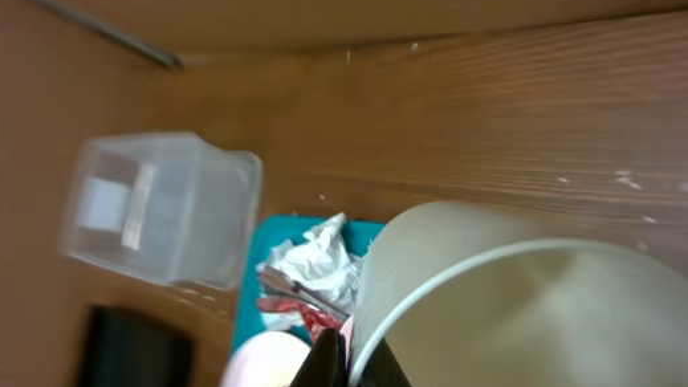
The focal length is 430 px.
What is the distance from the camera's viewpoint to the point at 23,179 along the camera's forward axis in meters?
0.728

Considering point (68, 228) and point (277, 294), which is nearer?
point (277, 294)

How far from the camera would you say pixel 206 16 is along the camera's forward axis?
1.835ft

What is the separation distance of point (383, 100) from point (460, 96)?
0.304 feet

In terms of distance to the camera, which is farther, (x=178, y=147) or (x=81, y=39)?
(x=81, y=39)

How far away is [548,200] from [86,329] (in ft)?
2.554

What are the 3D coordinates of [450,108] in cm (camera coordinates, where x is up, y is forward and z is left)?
(8.7, 43.7, -10.8)

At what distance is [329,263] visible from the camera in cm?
42.7

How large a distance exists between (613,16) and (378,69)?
237 millimetres

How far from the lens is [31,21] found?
2.325 feet

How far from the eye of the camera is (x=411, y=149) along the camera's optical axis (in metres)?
0.453

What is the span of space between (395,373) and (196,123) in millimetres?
695

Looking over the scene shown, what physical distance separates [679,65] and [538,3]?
11.7cm

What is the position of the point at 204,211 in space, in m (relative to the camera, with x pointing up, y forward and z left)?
(-0.021, 0.515, 0.166)

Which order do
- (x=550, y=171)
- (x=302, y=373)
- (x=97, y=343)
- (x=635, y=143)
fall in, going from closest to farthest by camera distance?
(x=302, y=373) → (x=635, y=143) → (x=550, y=171) → (x=97, y=343)

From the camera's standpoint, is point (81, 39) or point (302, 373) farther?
point (81, 39)

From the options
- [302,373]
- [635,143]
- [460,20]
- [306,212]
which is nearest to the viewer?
[302,373]

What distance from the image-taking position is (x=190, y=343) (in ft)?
1.959

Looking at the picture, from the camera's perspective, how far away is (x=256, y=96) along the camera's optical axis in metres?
0.627

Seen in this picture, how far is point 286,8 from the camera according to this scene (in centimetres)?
48.1

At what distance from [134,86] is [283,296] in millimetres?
635

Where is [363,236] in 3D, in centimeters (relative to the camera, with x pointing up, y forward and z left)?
(-4.4, 44.5, -2.1)

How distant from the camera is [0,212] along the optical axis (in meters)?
0.707
